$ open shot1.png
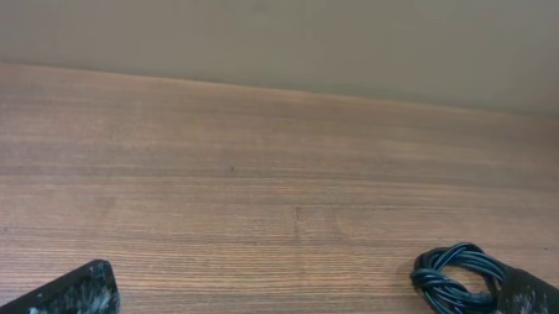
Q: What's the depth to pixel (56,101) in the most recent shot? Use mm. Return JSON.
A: {"result_mm": 499}
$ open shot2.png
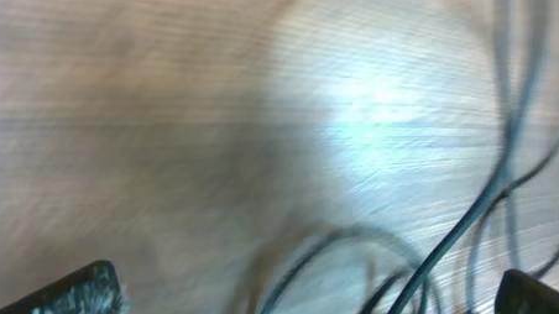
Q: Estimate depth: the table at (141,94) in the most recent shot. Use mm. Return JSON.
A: {"result_mm": 124}
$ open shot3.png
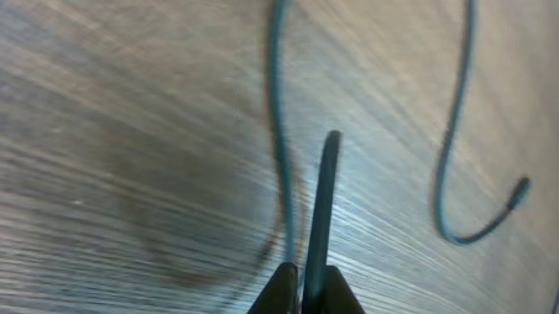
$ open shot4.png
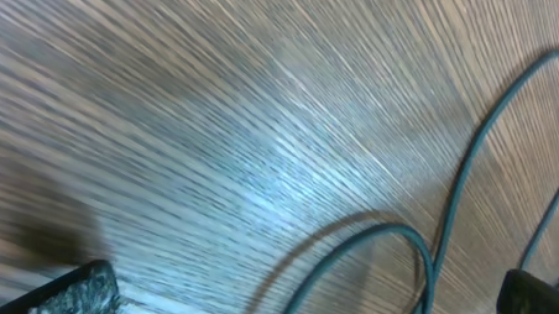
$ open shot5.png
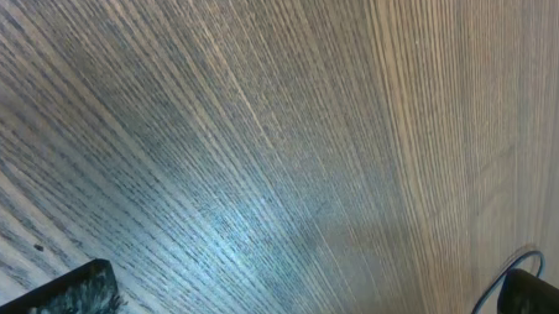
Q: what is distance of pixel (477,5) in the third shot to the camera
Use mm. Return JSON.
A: {"result_mm": 225}
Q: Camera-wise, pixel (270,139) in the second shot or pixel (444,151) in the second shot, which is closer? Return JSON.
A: {"result": "pixel (270,139) in the second shot"}
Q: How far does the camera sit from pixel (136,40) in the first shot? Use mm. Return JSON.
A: {"result_mm": 581}
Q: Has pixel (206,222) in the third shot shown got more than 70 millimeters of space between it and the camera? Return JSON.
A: {"result": true}
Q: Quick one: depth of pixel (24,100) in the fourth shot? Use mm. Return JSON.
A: {"result_mm": 83}
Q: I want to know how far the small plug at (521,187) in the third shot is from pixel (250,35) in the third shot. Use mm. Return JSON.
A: {"result_mm": 311}
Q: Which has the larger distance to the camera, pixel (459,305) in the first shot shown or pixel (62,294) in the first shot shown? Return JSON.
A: {"result": "pixel (459,305) in the first shot shown"}
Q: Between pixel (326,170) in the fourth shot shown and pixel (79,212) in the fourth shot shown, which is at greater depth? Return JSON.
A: {"result": "pixel (326,170) in the fourth shot shown"}
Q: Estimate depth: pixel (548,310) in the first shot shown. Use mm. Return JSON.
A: {"result_mm": 74}
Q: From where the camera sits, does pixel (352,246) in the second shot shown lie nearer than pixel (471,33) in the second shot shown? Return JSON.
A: {"result": true}
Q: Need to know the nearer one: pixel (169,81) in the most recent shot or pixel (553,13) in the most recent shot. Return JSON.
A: {"result": "pixel (169,81) in the most recent shot"}
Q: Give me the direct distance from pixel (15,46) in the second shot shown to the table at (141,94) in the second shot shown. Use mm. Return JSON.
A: {"result_mm": 32}
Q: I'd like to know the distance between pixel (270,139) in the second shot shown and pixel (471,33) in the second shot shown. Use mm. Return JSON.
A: {"result_mm": 144}
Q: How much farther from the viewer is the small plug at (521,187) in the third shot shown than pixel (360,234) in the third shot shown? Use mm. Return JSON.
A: {"result_mm": 137}
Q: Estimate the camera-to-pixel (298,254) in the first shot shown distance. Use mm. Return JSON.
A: {"result_mm": 337}
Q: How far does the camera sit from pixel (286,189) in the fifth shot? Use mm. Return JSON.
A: {"result_mm": 162}
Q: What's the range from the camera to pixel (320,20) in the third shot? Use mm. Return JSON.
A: {"result_mm": 154}
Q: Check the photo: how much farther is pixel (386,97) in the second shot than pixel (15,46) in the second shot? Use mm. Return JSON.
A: {"result_mm": 79}
